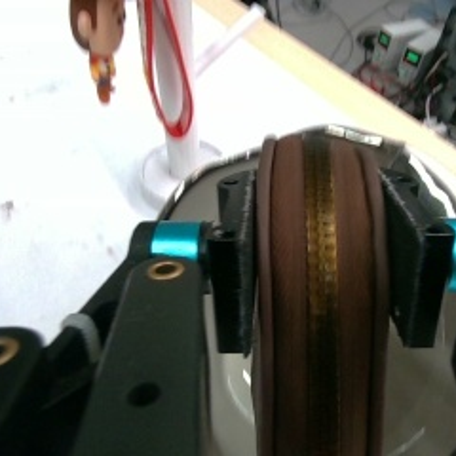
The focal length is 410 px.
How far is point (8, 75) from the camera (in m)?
0.336
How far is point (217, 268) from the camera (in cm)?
8.2
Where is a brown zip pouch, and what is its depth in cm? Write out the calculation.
Position in the image: (322, 316)
Edge pixels: (259, 294), (386, 294)
Size in pixels = 386 - 259 = 127 px
Actual size ~ 2.8 cm
Distance from the camera = focal length * actual size / size in pixels = 410 * 2.8 / 127 = 9.0 cm
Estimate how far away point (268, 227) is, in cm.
9.3
